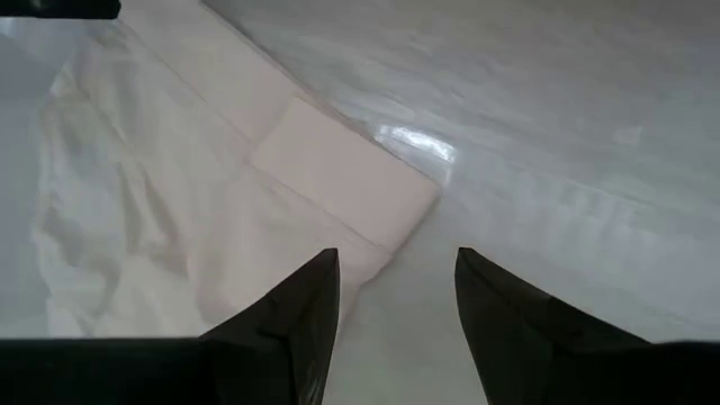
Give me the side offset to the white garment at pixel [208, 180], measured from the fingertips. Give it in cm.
Left: 10.0cm

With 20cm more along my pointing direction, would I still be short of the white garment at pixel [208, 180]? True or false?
False

